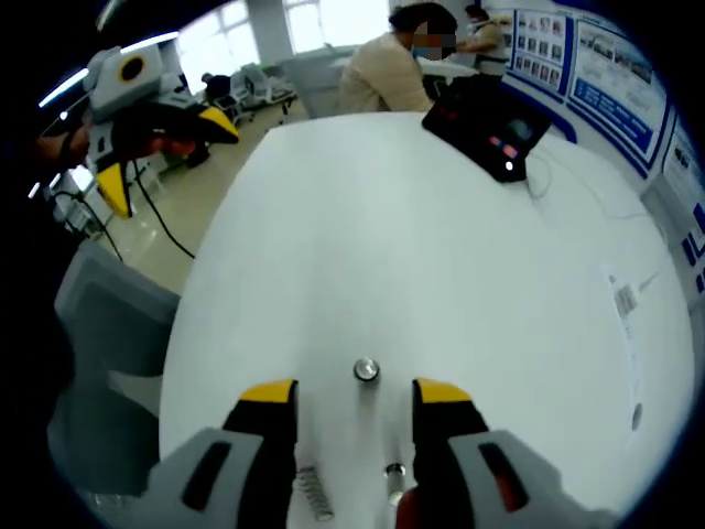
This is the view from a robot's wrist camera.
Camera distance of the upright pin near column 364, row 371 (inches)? Estimated at 4.8 inches.
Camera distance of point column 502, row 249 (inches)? Estimated at 8.6 inches.
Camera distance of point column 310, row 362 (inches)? Estimated at 7.1 inches.
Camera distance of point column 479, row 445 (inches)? Estimated at 2.0 inches.
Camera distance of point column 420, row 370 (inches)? Estimated at 6.6 inches.
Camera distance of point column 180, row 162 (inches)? Estimated at 99.3 inches.
